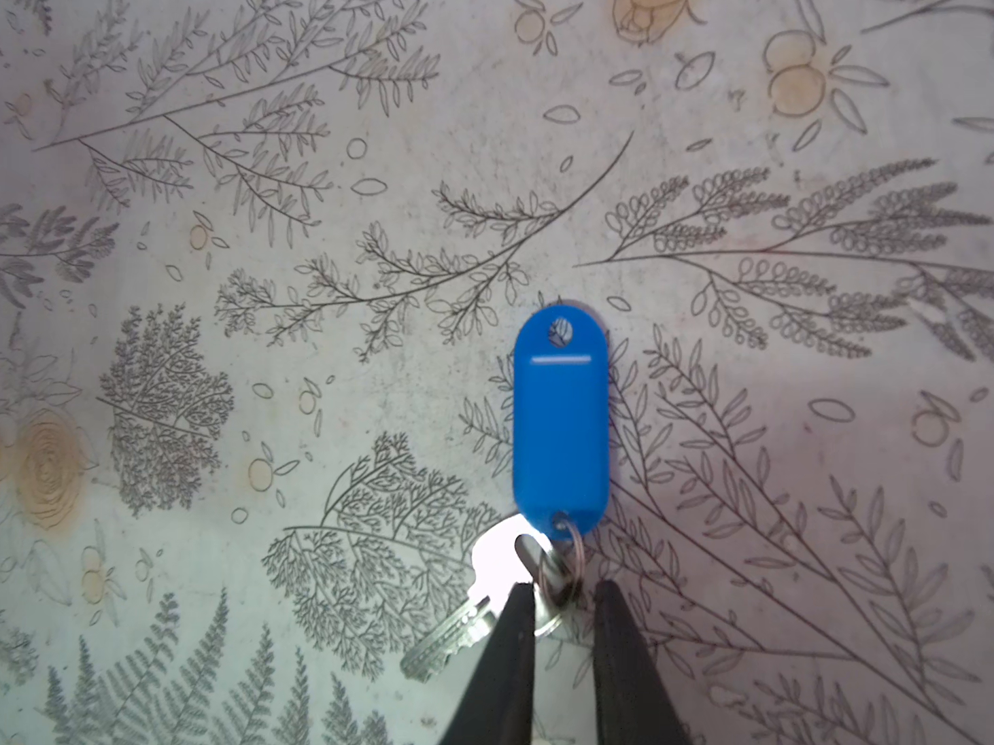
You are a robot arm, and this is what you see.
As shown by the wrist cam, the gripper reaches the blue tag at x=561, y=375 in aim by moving up.
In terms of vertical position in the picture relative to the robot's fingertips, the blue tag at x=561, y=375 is further up.
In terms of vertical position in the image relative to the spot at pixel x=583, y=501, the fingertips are further down.
